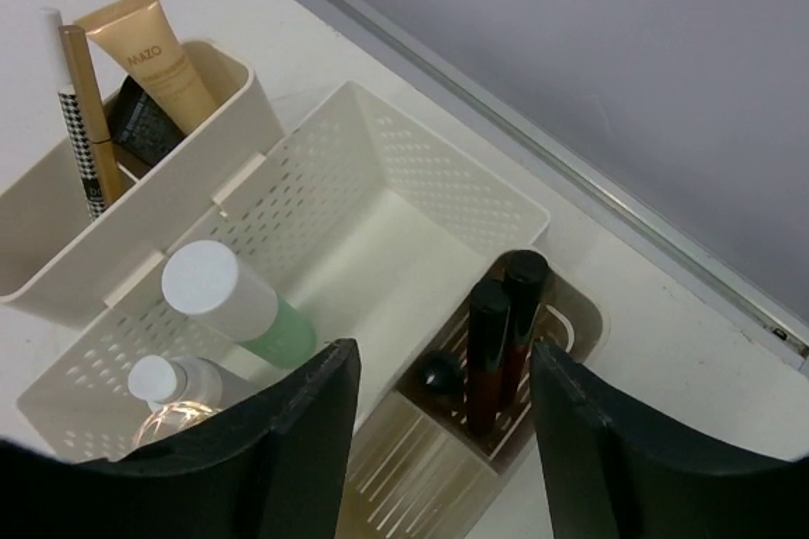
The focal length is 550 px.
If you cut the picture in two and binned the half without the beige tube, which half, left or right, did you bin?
Right
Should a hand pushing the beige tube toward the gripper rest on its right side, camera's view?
No
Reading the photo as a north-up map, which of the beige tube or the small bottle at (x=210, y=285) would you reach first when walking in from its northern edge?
The beige tube
